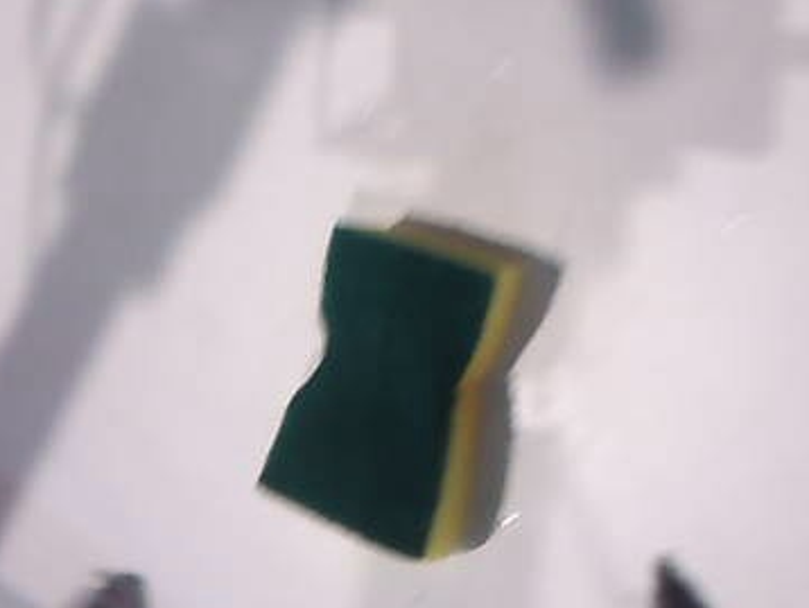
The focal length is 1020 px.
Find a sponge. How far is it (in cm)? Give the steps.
Pixel: (401, 392)
Opposite edges: (321, 361), (490, 411)
Size in the image = √((490 - 321)² + (411 - 361)²) = 176 px
True size ≈ 6.3 cm
Distance from the camera = focal length × true size / size in the image = 1020 × 6.3 / 176 = 36.5 cm
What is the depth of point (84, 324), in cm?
47.1
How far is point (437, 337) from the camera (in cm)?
34.7
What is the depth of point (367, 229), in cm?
37.1
